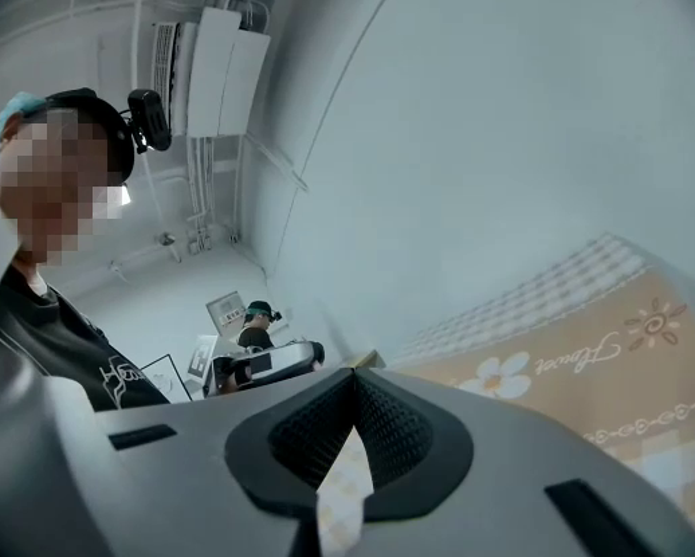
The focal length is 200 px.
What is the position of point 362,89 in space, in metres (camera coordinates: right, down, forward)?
(0.073, -0.990, 0.818)

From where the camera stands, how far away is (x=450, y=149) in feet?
2.255

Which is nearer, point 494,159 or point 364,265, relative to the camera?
point 494,159

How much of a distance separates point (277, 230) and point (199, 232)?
1243 millimetres

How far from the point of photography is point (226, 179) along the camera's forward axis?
204.3 centimetres

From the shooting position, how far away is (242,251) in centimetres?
283.0

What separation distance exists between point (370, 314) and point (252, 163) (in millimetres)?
1958

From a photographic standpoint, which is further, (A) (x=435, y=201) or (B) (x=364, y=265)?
(B) (x=364, y=265)

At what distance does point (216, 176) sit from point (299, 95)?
4.649 feet

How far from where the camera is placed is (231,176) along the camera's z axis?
2.060 metres

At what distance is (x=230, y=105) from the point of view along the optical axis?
1151 millimetres

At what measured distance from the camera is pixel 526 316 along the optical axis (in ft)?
1.469

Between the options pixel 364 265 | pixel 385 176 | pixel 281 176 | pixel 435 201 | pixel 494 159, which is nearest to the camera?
pixel 494 159

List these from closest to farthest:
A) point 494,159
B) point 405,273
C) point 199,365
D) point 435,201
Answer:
point 199,365
point 494,159
point 435,201
point 405,273

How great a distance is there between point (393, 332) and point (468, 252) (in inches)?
30.81

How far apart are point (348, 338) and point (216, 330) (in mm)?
1691

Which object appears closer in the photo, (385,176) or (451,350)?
(451,350)

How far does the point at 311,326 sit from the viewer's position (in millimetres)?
2353

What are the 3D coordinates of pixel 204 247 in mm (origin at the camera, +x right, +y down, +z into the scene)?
(-2048, -426, 2556)

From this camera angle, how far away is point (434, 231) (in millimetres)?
894

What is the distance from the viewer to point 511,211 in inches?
24.18

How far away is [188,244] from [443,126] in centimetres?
309.0

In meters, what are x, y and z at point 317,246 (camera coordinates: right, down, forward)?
(-0.249, -0.264, 1.642)
